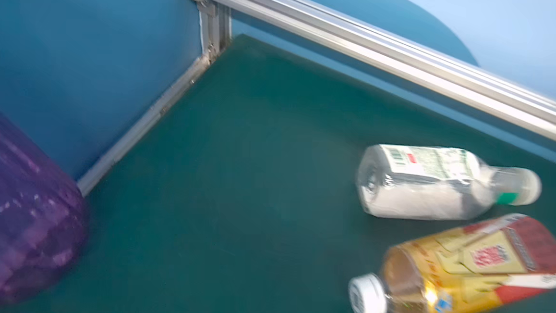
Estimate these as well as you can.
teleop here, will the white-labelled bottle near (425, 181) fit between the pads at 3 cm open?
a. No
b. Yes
a. No
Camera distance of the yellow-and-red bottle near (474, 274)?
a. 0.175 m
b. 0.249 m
b. 0.249 m
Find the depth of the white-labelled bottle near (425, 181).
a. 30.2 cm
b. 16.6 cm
a. 30.2 cm
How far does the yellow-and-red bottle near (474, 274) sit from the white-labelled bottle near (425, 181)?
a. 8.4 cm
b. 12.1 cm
a. 8.4 cm
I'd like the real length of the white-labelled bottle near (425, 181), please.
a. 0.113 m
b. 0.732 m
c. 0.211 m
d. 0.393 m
c. 0.211 m
